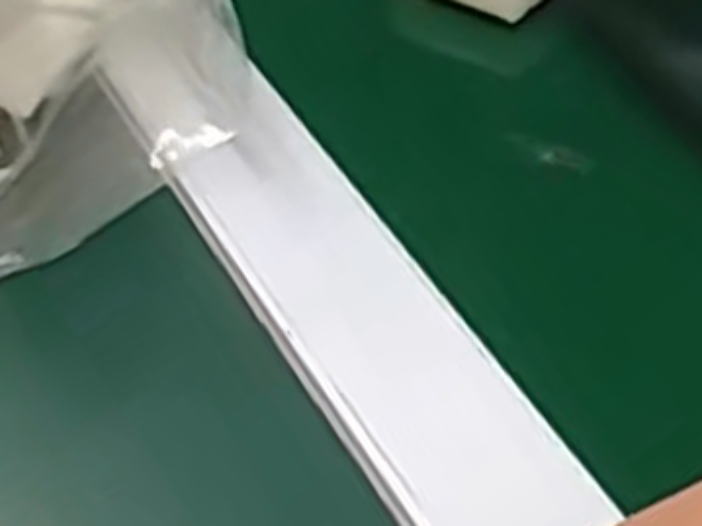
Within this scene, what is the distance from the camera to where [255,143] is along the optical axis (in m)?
0.41

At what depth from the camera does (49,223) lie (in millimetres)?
409

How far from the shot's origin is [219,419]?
1.812ft

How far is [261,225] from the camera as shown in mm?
418

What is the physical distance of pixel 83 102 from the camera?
1.380 feet

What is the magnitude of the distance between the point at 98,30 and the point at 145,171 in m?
0.04

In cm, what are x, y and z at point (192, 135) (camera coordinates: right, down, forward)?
(-4.3, -3.5, 41.5)

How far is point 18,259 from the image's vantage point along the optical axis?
0.40m

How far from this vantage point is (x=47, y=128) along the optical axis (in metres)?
0.42

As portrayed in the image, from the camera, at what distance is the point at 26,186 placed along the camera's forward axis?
16.34 inches

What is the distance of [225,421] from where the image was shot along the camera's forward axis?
55.4 centimetres

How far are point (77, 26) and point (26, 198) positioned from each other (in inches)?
1.89

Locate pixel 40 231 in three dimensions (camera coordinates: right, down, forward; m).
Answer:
(-0.081, -0.008, 0.408)

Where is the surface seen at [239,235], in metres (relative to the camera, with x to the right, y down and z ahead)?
(-0.030, -0.008, 0.418)
